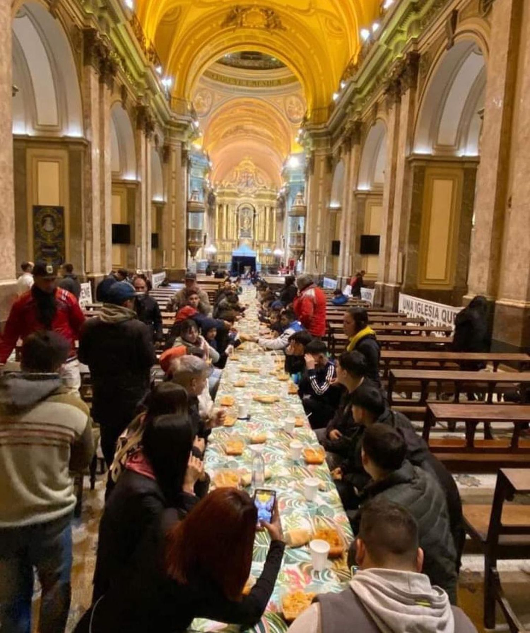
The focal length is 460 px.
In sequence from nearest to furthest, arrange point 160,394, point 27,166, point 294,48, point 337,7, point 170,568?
point 170,568 < point 160,394 < point 27,166 < point 337,7 < point 294,48

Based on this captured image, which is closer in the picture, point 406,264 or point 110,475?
point 110,475

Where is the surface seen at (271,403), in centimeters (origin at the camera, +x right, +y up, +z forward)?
(5, -68, 358)

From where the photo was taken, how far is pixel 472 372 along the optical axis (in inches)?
179

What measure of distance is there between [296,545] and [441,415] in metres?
1.80

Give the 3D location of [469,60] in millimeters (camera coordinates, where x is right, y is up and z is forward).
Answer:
(4149, 5202, 9273)

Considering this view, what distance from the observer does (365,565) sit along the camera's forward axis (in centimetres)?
127

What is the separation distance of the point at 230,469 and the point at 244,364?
2.48 m

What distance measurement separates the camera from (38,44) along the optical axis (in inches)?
338

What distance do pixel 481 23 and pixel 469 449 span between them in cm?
746

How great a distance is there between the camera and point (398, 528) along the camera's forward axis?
1261mm

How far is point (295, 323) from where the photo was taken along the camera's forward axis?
566 cm

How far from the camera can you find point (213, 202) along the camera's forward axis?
140 feet

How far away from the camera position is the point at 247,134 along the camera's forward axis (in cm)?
3984

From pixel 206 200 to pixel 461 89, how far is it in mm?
29877

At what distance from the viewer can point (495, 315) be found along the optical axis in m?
6.73

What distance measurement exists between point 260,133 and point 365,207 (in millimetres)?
26145

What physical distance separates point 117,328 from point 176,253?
18.3m

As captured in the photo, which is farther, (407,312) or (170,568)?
(407,312)

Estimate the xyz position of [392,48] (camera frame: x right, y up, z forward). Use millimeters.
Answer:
(3279, 6914, 11773)

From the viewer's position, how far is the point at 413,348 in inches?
261

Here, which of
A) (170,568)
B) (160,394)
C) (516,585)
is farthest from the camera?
(516,585)

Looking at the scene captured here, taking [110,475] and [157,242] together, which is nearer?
[110,475]
